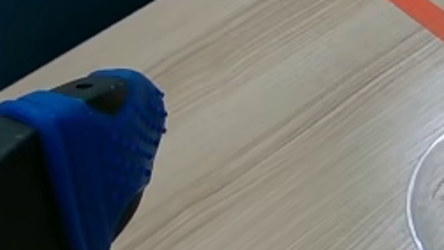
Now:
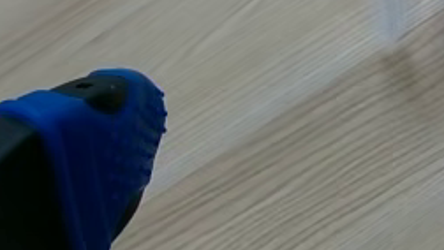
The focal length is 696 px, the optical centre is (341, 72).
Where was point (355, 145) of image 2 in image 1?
out of view
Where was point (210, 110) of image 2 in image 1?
out of view
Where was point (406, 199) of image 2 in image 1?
out of view
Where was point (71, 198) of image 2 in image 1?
on the gripper
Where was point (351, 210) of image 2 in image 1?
out of view
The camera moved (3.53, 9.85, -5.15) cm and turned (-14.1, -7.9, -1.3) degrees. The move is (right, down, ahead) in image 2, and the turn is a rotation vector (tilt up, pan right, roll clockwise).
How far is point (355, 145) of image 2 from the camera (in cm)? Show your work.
In image 1: out of view, so can't triangulate
Estimated depth ~ 35.9 cm
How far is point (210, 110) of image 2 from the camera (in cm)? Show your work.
In image 1: out of view, so can't triangulate
Estimated depth ~ 40.2 cm
